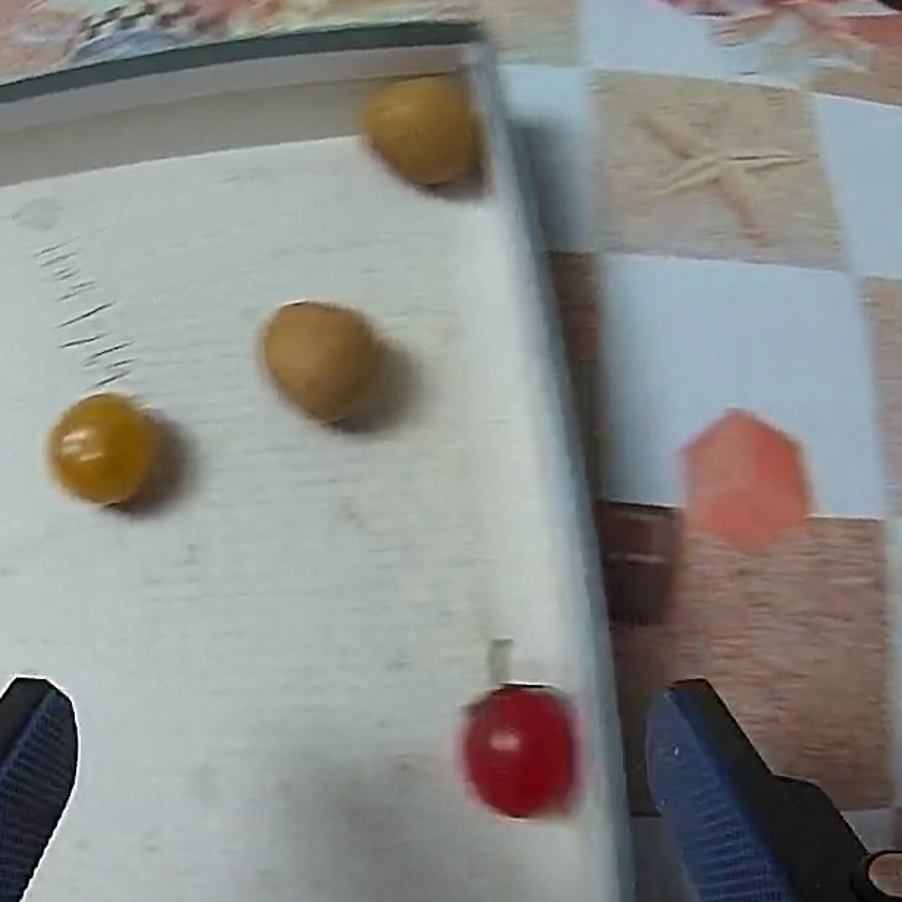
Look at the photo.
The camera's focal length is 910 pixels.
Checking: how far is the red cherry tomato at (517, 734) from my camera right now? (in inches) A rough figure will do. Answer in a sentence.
From the lens, the red cherry tomato at (517, 734) is about 6 inches away.
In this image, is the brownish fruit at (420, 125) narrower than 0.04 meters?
Yes
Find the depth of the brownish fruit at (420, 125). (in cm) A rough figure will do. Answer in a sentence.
The camera is separated from the brownish fruit at (420, 125) by 20 centimeters.
